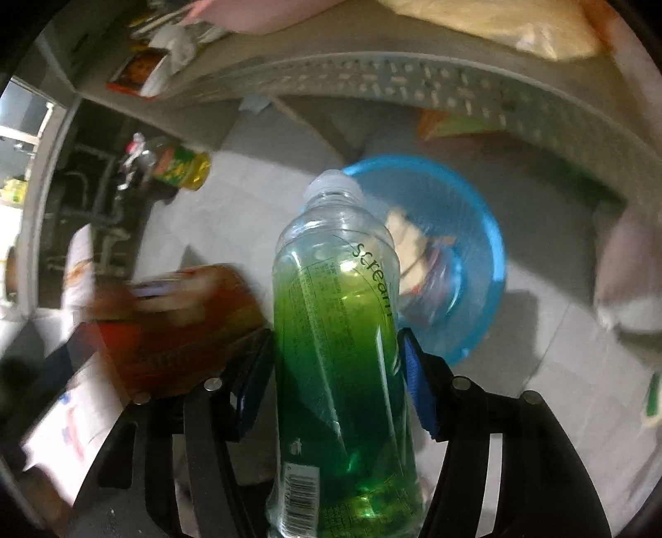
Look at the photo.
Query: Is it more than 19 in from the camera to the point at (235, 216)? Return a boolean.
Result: True
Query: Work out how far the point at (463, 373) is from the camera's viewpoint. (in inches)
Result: 15.5
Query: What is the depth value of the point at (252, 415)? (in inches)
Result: 3.0
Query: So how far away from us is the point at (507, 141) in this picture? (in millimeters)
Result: 376
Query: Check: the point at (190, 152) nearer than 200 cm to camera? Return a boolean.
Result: True
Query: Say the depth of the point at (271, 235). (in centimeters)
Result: 63.3
